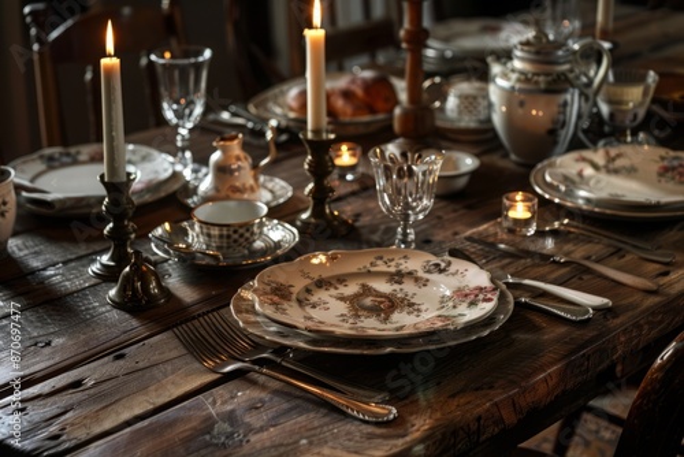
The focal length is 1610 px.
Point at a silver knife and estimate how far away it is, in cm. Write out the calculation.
Pixel: (564, 259)
Edge pixels: (465, 237), (657, 285)
Apparent size = sqrt((657 - 465)^2 + (285 - 237)^2) = 198 px
Actual size ≈ 20.8 cm
Distance = focal length * actual size / apparent size = 1610 * 20.8 / 198 = 169.1 cm
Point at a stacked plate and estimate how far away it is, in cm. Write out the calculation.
Pixel: (371, 301)
Edge pixels: (231, 304), (510, 301)
Apparent size = sqrt((510 - 231)^2 + (304 - 301)^2) = 279 px
Actual size ≈ 27.8 cm
Distance = focal length * actual size / apparent size = 1610 * 27.8 / 279 = 160.4 cm
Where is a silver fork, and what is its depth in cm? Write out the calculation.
Pixel: (229, 366)
Edge pixels: (174, 330), (393, 418)
Apparent size = sqrt((393 - 174)^2 + (418 - 330)^2) = 236 px
Actual size ≈ 22.6 cm
Distance = focal length * actual size / apparent size = 1610 * 22.6 / 236 = 154.2 cm
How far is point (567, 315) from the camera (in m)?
1.60
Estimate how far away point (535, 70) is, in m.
2.04
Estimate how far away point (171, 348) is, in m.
1.57
